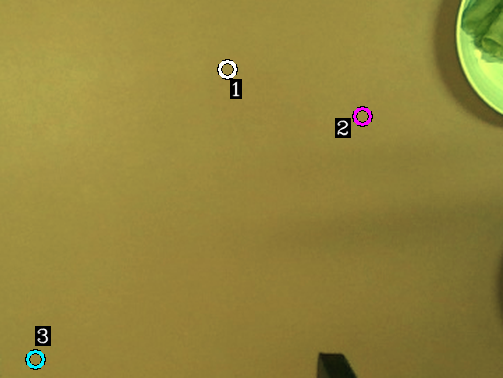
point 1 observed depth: 589 mm
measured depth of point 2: 608 mm
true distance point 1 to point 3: 404 mm
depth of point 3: 616 mm
